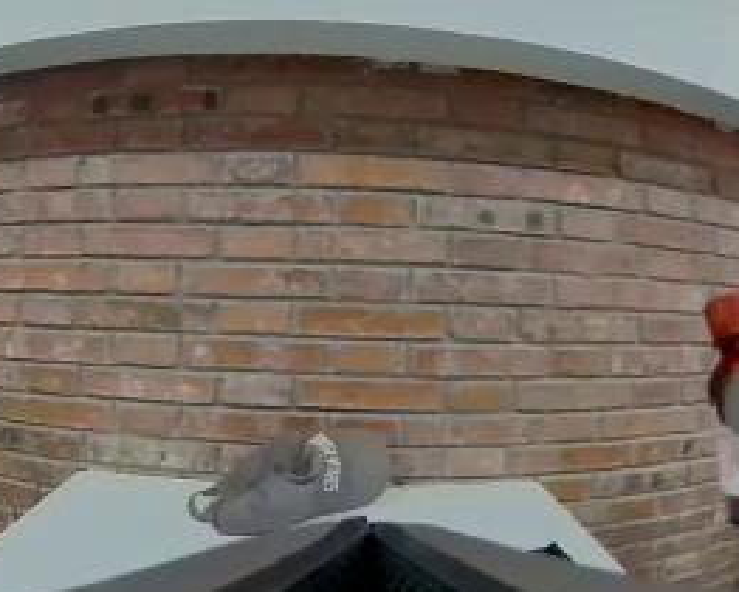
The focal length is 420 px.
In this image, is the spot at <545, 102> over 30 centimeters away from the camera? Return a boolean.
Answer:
True
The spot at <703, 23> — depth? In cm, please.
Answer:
Roughly 53.8 centimeters.
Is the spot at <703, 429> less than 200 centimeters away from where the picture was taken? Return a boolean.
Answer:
True
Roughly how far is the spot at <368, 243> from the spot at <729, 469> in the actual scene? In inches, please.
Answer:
They're about 21.9 inches apart.
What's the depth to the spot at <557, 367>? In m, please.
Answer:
Roughly 0.686 meters from the viewpoint.
